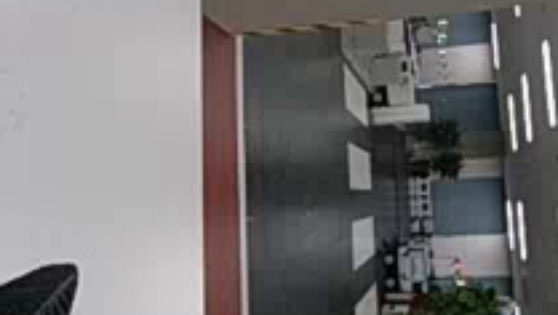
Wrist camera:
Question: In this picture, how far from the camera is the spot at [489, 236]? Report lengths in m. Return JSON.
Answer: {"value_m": 9.97}

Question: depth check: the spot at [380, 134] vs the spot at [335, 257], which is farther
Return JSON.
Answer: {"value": "spot at [380, 134]"}

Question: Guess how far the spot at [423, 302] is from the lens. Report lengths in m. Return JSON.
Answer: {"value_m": 9.08}

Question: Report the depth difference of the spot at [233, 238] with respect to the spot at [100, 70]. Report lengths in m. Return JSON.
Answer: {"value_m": 2.60}

